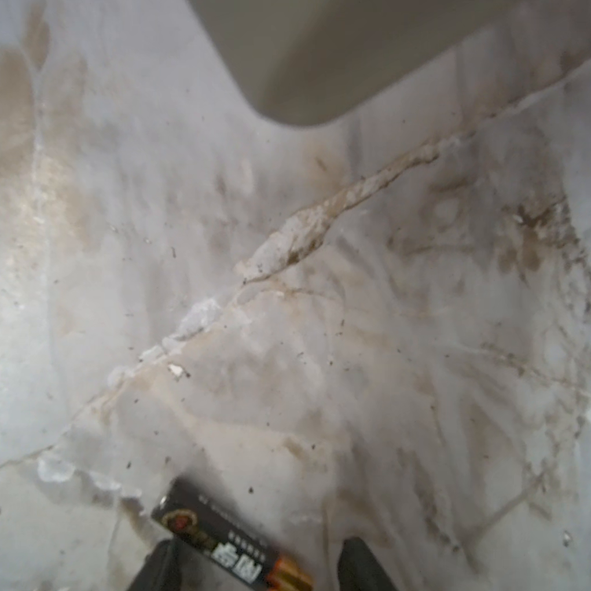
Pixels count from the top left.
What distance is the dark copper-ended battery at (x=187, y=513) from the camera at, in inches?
3.9 inches
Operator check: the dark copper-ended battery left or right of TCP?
left
